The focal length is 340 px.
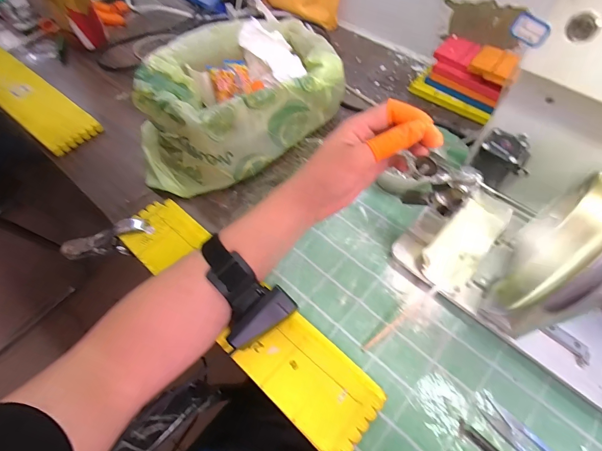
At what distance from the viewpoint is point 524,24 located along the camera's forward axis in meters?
0.289

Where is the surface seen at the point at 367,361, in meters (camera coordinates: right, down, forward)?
(0.070, 0.143, 0.358)

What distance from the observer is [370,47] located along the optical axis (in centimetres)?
66.8

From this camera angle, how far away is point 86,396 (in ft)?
0.866

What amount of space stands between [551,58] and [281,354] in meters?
0.363

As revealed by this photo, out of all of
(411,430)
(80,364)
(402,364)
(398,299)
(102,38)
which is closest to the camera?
(80,364)

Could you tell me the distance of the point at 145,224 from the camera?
415 millimetres

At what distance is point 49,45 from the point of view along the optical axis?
2.371 ft

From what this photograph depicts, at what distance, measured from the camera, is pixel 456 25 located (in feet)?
1.875

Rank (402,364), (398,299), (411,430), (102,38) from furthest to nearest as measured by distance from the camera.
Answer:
(102,38), (398,299), (402,364), (411,430)

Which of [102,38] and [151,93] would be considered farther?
[102,38]

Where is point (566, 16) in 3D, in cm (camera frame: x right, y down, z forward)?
(20.9, -16.5, 26.9)

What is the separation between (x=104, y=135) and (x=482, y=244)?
57.5 cm

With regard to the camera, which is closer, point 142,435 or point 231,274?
point 231,274

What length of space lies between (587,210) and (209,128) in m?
0.357

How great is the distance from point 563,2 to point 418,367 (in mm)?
345

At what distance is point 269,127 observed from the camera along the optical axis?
475 mm

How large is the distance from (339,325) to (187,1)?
760 mm

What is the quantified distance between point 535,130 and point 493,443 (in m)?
0.322

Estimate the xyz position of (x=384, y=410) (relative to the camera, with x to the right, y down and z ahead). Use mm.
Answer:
(82, 182, 335)

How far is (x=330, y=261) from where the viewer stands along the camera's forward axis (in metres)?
0.418

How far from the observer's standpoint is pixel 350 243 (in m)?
0.433
